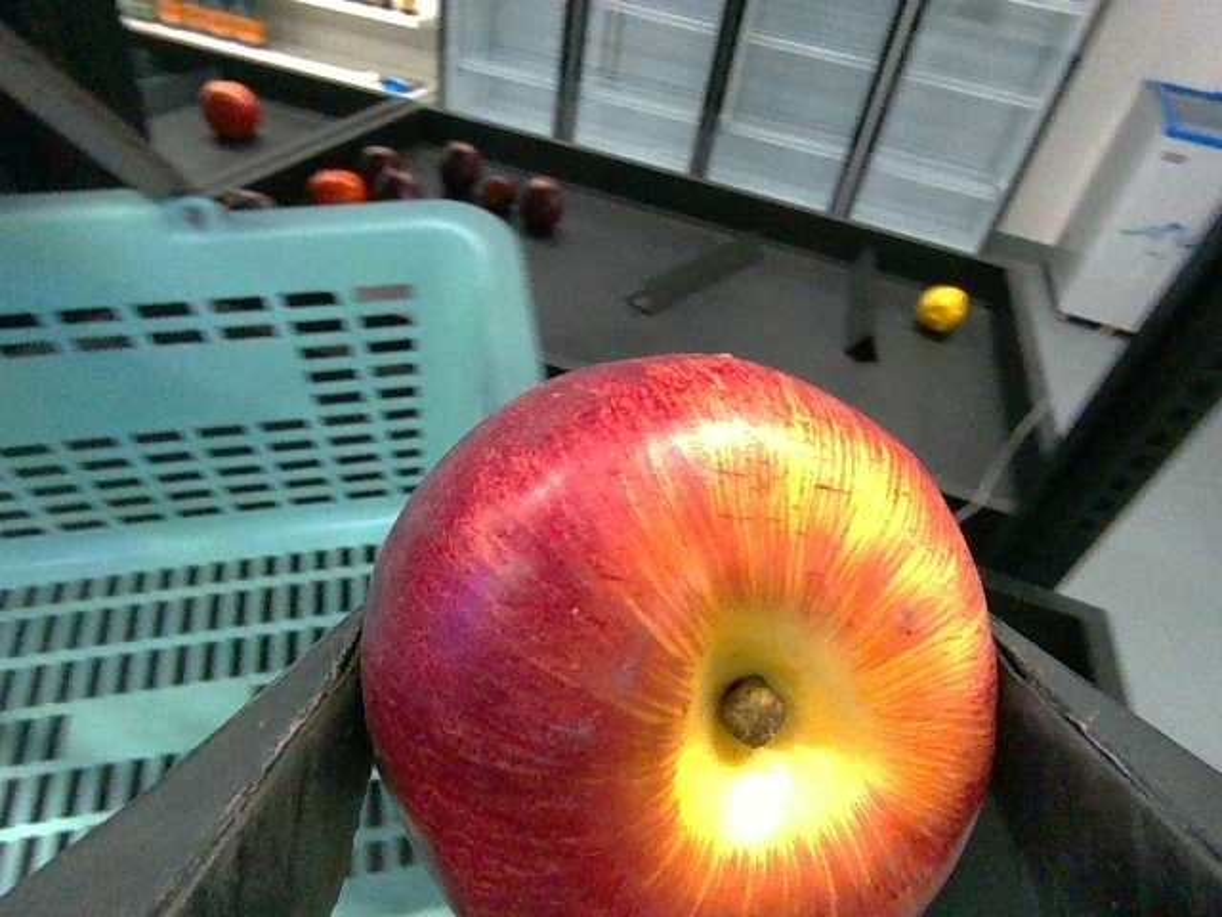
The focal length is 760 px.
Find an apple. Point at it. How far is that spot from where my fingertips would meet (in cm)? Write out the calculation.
Where the fingertips would meet: pixel (671, 638), depth: about 10.0 cm
Apple: pixel (631, 575), depth: about 7.0 cm
Ahead = object depth - fingertip depth = 7.0 - 10.0 = -3.0 cm
Right of the fingertips: about -0.6 cm
Down from the fingertips: about -1.3 cm
Total distance = sqrt(ahead^2 + right^2 + down^2) = sqrt((-3.0)^2 + (-0.6)^2 + (-1.3)^2) = 3.3 cm
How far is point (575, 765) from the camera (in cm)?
6.8
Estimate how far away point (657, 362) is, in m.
0.085
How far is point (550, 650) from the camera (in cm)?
6.8
